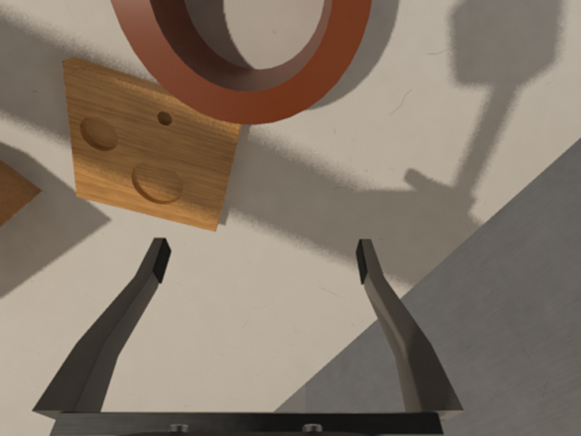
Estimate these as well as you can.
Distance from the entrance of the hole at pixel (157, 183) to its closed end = 0.5 cm
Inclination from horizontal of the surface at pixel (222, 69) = 90 deg
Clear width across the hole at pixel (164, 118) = 0.9 cm
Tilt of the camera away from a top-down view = 37 deg
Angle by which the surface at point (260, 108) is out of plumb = 90 deg
